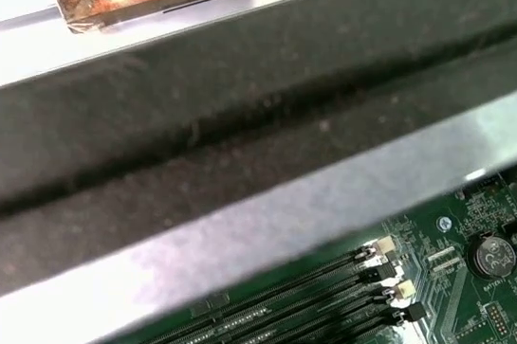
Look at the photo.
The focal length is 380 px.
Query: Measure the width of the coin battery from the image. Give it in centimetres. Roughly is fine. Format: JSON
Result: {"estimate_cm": 2}
